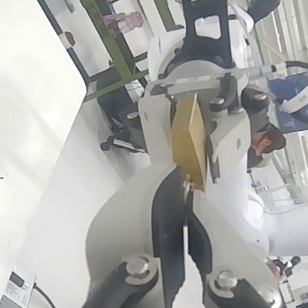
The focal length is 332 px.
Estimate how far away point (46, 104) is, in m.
0.473
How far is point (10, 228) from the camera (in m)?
0.319
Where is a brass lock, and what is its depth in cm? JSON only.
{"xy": [189, 142], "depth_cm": 13.7}
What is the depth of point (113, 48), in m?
1.688
